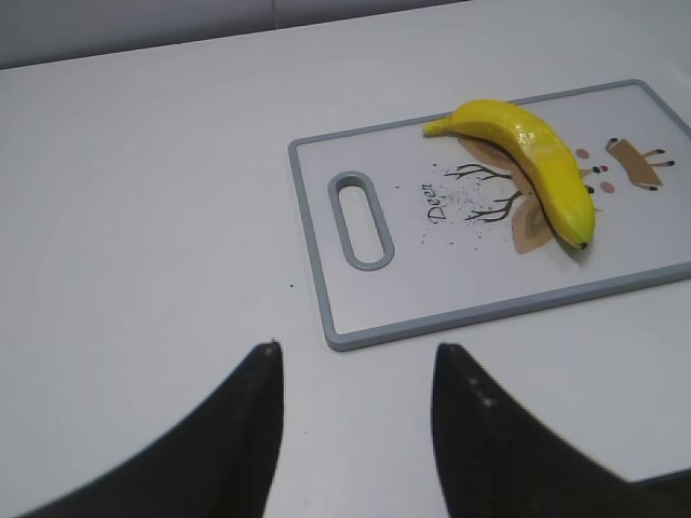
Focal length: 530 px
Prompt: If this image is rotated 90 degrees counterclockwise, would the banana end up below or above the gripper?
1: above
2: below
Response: 1

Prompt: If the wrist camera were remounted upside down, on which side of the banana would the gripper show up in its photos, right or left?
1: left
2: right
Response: 2

